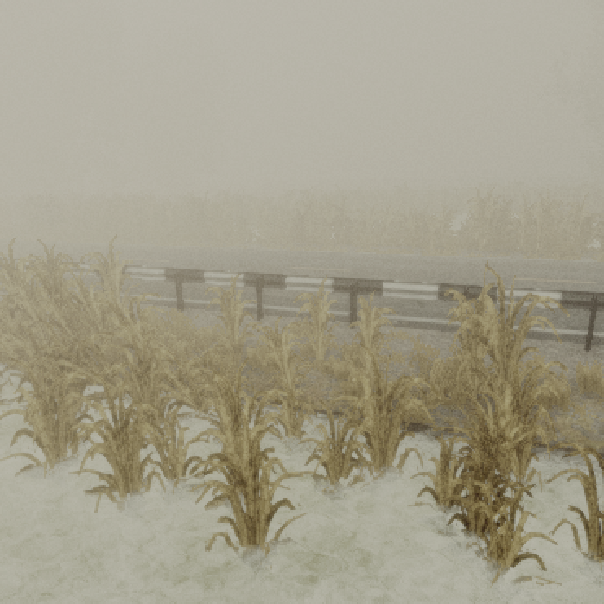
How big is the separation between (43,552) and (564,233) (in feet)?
61.9

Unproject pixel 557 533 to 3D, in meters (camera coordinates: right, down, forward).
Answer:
(2.77, 2.52, 5.53)

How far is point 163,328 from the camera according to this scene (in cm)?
907

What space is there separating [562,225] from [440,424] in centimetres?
1477

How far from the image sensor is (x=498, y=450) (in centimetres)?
521

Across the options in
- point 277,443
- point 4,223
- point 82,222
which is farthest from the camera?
point 4,223

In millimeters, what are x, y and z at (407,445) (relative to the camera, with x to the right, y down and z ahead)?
(1371, 1877, 6663)

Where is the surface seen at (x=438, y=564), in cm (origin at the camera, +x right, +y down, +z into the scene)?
(139, 268, 514)

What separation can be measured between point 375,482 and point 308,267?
31.1ft

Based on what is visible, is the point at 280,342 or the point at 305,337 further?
the point at 305,337

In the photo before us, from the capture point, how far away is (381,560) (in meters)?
5.20

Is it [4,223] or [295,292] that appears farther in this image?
[4,223]

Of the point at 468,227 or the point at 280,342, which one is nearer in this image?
the point at 280,342

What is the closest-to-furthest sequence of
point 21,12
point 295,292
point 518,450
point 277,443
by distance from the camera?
point 518,450 → point 277,443 → point 295,292 → point 21,12

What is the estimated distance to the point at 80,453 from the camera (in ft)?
22.1

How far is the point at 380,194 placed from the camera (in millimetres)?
33956

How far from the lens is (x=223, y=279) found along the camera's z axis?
11219mm
